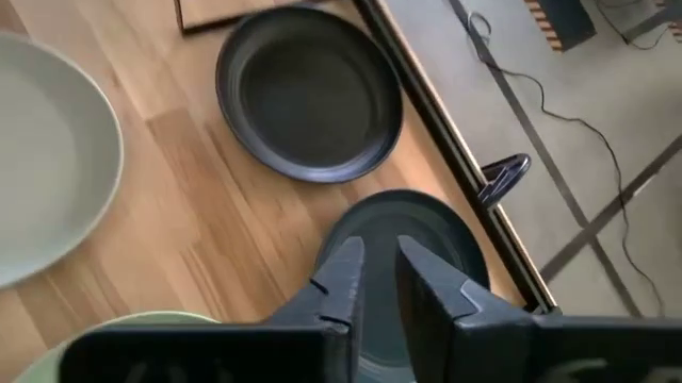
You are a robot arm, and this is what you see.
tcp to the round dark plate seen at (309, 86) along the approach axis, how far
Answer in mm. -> 293 mm
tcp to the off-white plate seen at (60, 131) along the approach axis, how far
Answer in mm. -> 183 mm
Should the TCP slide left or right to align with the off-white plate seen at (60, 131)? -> left
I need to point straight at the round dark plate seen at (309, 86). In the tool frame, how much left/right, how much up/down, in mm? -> left by 52 mm, up by 31 mm
